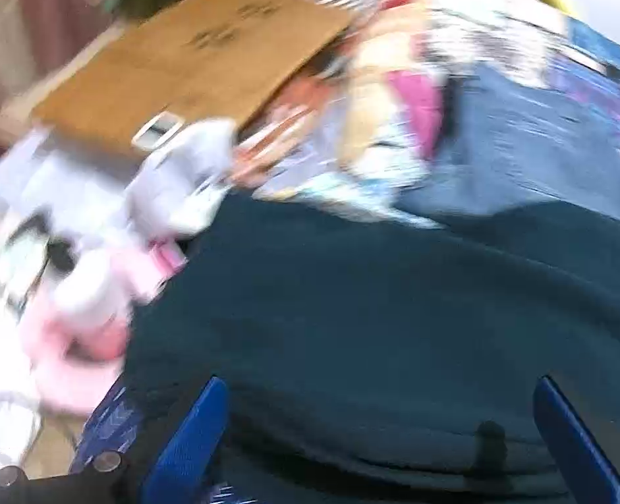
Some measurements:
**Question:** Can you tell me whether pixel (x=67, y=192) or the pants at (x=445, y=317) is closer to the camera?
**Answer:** pants at (x=445, y=317)

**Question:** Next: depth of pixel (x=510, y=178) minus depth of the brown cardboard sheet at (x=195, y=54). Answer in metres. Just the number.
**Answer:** -0.187

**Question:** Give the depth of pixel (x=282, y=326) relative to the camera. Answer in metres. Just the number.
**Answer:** 0.194

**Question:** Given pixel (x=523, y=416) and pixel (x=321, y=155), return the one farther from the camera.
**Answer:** pixel (x=321, y=155)

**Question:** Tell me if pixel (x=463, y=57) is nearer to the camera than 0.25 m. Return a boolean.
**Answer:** false

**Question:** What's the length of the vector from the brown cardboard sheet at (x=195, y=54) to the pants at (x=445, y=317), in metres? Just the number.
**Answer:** 0.520

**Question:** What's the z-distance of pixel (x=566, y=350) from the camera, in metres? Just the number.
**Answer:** 0.167

